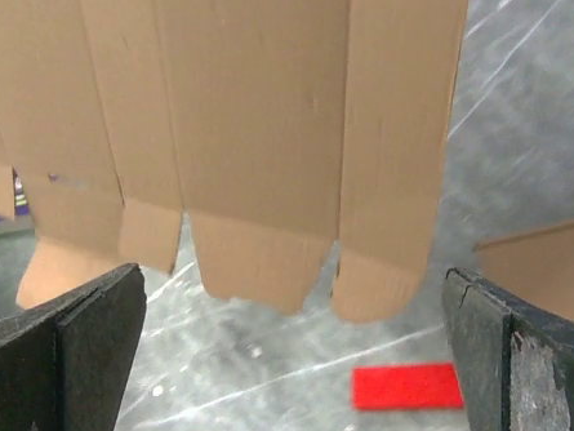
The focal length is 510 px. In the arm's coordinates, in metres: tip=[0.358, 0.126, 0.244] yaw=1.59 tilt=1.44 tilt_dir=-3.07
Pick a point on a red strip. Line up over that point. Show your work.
Red strip: at (415, 386)
Spot straight below the gripper: (438, 407)
Gap right in the image ≈ -0.014 m
Gap up in the image ≈ 0.014 m
Image right, in the arm's axes = (cos(yaw), sin(yaw)) = (cos(1.59), sin(1.59)) = (-0.019, 1.000)
Image up, in the arm's axes = (-sin(yaw), cos(yaw)) = (-1.000, -0.019)
Move = gap right × image right + gap up × image up = -0.014 × (-0.019, 1.000) + 0.014 × (-1.000, -0.019) = (-0.014, -0.014) m
Goal = tip + move = (0.358, 0.126) + (-0.014, -0.014) = (0.344, 0.112) m
Distance to move = √((-0.014)² + (-0.014)²) = 0.01980 m
Lined up before the move (within 0.02 m)? 0.01980 < 0.02, so yes
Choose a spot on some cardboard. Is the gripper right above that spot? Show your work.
Cardboard: at (241, 67)
Spot straight below the gripper: (438, 407)
Gap right in the image ≈ -0.037 m
Gap up in the image ≈ 0.112 m
Image right, in the arm's axes = (cos(yaw), sin(yaw)) = (cos(1.59), sin(1.59)) = (-0.019, 1.000)
Image up, in the arm's axes = (-sin(yaw), cos(yaw)) = (-1.000, -0.019)
Move = gap right × image right + gap up × image up = -0.037 × (-0.019, 1.000) + 0.112 × (-1.000, -0.019) = (-0.111, -0.039) m
Goal = tip + move = (0.358, 0.126) + (-0.111, -0.039) = (0.247, 0.087) m
Distance to move = √((-0.111)² + (-0.039)²) = 0.118 m
Lined up (within 0.02 m)? 0.118 ≥ 0.02, so no
